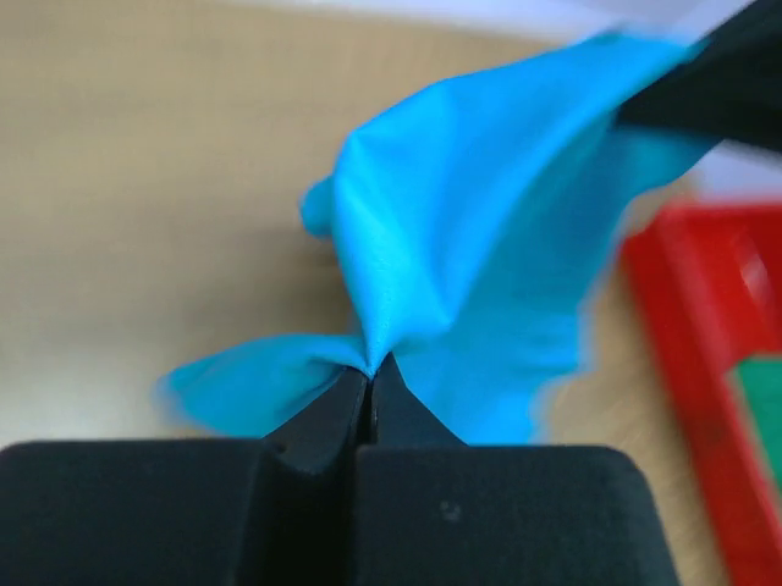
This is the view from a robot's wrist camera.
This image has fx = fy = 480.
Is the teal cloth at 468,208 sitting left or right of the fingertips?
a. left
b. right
b

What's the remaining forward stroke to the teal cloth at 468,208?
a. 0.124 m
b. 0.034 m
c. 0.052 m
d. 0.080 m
c

